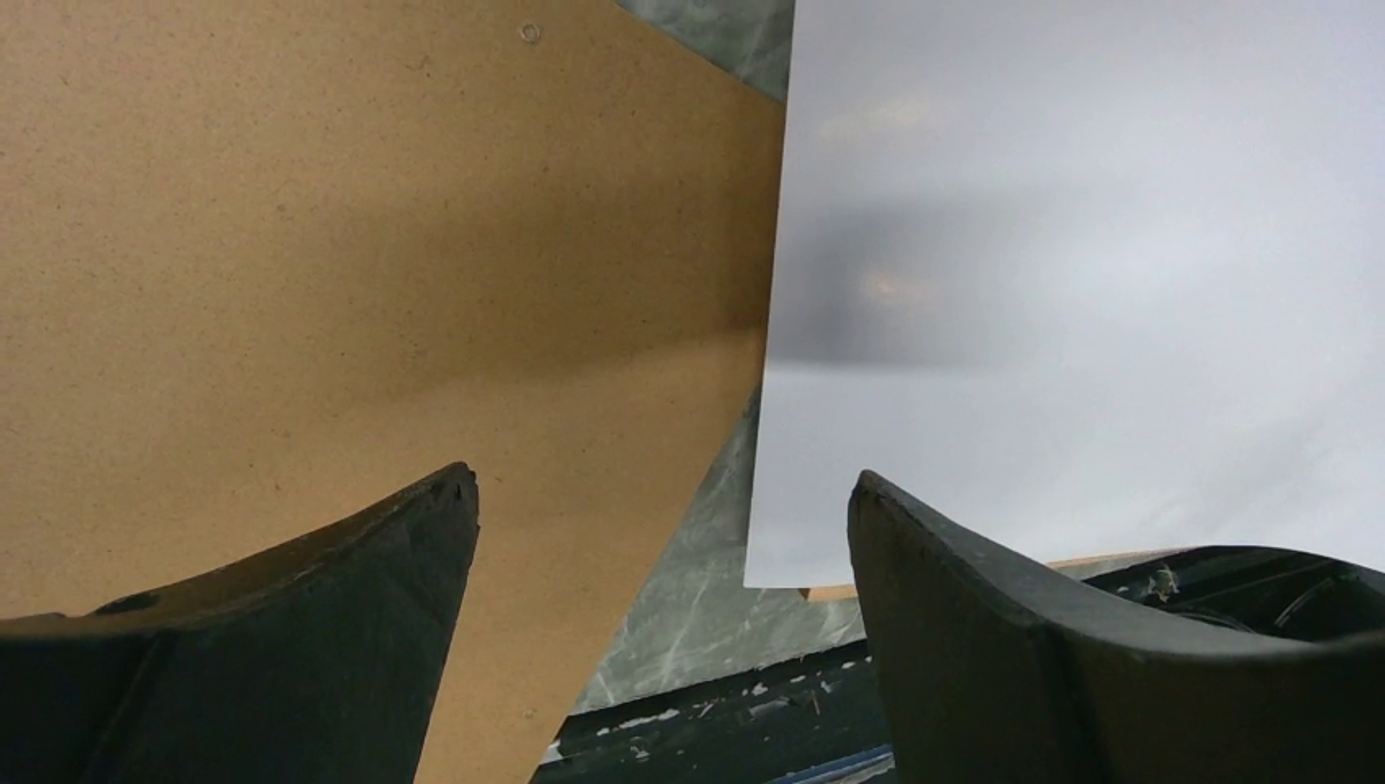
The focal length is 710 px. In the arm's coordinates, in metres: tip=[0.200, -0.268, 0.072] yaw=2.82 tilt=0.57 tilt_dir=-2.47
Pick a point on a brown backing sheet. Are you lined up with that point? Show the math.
Brown backing sheet: at (387, 229)
Where the gripper would land: (605, 385)
Gap right in the image ~ -0.049 m
Gap up in the image ~ 0.045 m
Image right, in the arm's axes = (cos(yaw), sin(yaw)) = (cos(2.82), sin(2.82)) = (-0.949, 0.316)
Image up, in the arm's axes = (-sin(yaw), cos(yaw)) = (-0.316, -0.949)
Move = gap right * image right + gap up * image up = -0.049 * (-0.949, 0.316) + 0.045 * (-0.316, -0.949) = (0.032, -0.058) m
Target = tip + move = (0.200, -0.268) + (0.032, -0.058) = (0.232, -0.326) m
Length of the move = sqrt(0.032**2 + (-0.058)**2) = 0.066 m
Lined up (within 0.02 m)? 0.066 >= 0.02, so no
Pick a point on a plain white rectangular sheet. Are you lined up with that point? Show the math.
Plain white rectangular sheet: at (1080, 302)
Where the gripper would land: (605, 385)
Gap right in the image ~ 0.166 m
Gap up in the image ~ 0.010 m
Image right, in the arm's axes = (cos(yaw), sin(yaw)) = (cos(2.82), sin(2.82)) = (-0.949, 0.316)
Image up, in the arm's axes = (-sin(yaw), cos(yaw)) = (-0.316, -0.949)
Move = gap right * image right + gap up * image up = 0.166 * (-0.949, 0.316) + 0.010 * (-0.316, -0.949) = (-0.161, 0.043) m
Target = tip + move = (0.200, -0.268) + (-0.161, 0.043) = (0.039, -0.225) m
Length of the move = sqrt((-0.161)**2 + 0.043**2) = 0.167 m
Lined up (within 0.02 m)? 0.167 >= 0.02, so no
